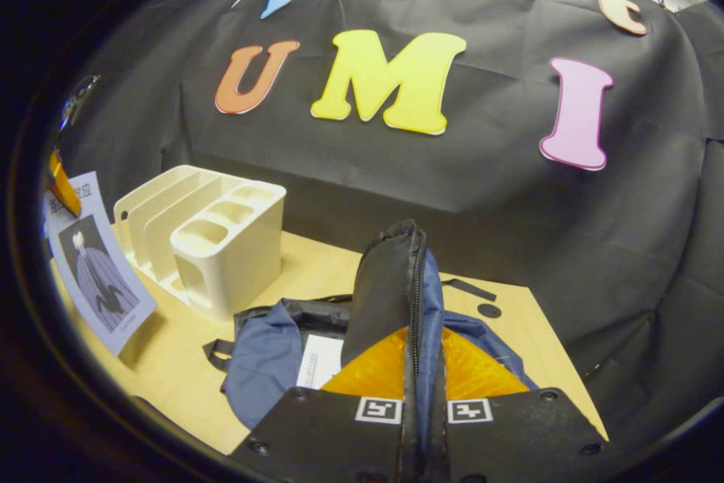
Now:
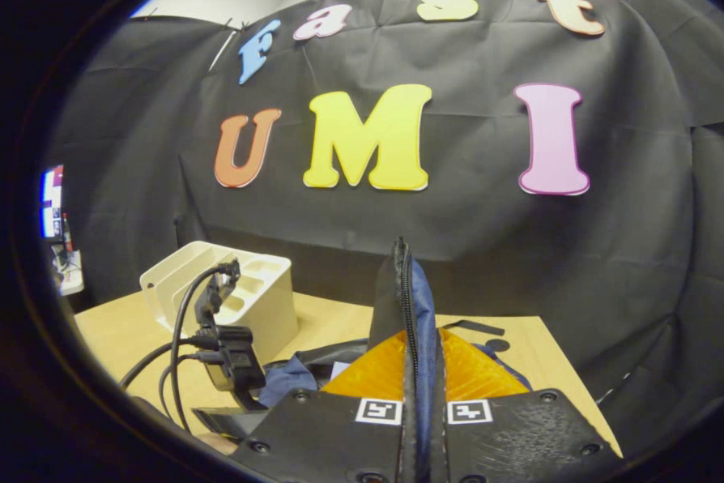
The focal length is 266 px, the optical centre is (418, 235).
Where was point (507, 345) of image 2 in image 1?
[498, 312]
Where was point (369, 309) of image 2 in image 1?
[358, 259]
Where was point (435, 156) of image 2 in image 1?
[457, 105]
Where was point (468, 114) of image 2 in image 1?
[499, 72]
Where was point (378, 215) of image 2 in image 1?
[386, 154]
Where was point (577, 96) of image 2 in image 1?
[609, 80]
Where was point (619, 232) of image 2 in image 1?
[623, 217]
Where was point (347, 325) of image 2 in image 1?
[332, 271]
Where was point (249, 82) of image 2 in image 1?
[270, 17]
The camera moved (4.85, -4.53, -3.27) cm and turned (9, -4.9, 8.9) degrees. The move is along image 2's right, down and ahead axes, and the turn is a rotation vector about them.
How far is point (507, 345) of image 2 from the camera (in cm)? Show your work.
In image 1: (498, 312)
Lens distortion: too large to triangulate
Estimated depth ≈ 52.4 cm
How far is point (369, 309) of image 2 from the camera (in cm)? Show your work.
In image 1: (358, 259)
Lens distortion: too large to triangulate
Estimated depth ≈ 68.1 cm
